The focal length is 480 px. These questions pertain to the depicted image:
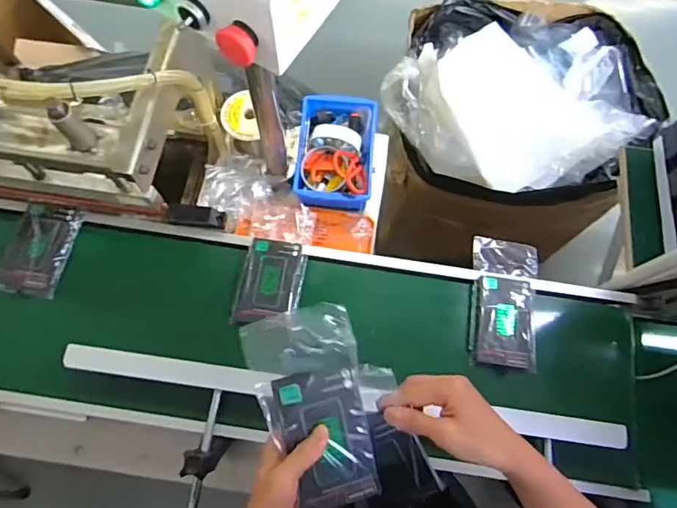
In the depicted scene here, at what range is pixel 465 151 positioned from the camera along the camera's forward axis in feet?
3.424

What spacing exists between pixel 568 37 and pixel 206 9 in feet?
3.490

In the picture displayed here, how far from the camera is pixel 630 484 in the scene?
0.653 m

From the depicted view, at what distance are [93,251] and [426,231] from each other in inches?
29.92

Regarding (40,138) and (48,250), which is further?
(48,250)

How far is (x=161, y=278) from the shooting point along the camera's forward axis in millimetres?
793

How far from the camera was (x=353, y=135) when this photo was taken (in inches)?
32.66

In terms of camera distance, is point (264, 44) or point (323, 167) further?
point (323, 167)

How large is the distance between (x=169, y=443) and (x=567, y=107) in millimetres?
1037

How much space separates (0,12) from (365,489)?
1675 millimetres

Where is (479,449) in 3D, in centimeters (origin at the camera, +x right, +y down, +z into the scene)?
(12.6, 17.4, 42.4)

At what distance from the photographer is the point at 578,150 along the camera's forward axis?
3.459 feet

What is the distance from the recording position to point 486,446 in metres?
0.427

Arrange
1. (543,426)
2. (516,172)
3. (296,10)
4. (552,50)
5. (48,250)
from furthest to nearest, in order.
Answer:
(552,50)
(516,172)
(48,250)
(543,426)
(296,10)

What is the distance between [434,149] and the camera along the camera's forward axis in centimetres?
107.8

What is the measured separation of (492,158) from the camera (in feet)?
3.405

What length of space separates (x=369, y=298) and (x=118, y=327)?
42.5cm

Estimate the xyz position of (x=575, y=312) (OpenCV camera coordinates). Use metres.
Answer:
(0.386, 0.096, 0.777)

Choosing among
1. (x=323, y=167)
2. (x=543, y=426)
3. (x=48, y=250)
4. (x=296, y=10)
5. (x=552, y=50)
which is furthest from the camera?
(x=552, y=50)

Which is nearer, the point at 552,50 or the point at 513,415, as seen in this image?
the point at 513,415

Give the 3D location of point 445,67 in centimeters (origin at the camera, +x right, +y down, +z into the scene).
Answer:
(22.6, -39.4, 101.7)

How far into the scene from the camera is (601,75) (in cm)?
111.6

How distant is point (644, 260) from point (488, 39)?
0.552 metres
